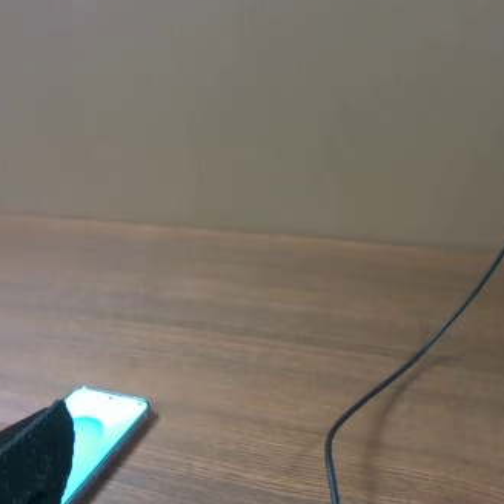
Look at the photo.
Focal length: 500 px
[request] Forward distance along the approach axis, fingertips to the phone located at (111,414)?
[reply] roughly 7.7 inches
[request] Is the phone located at (111,414) to your left, gripper-wise? (yes/no)
[reply] yes
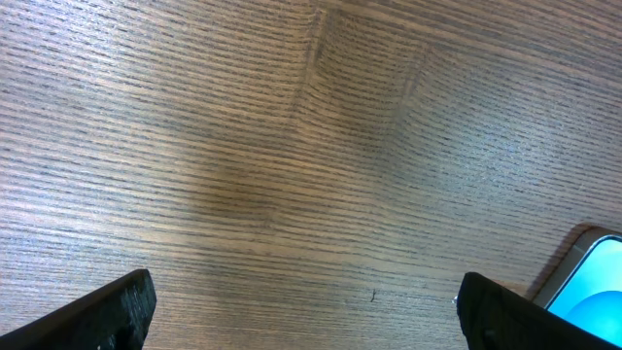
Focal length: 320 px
[request] Forward distance along the approach axis, fingertips to the phone located at (579,295)?
[reply] roughly 1.7 inches
[request] Is the phone located at (579,295) to your left, gripper-wise? (yes/no)
[reply] no
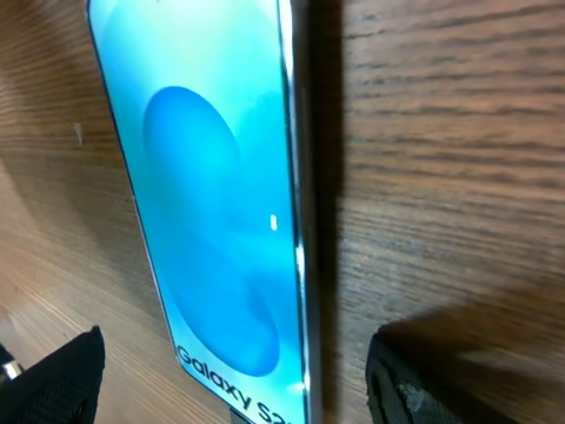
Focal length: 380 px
[request] Forward distance along the approach axis, fingertips to the phone located at (201,58)?
[reply] roughly 0.6 inches
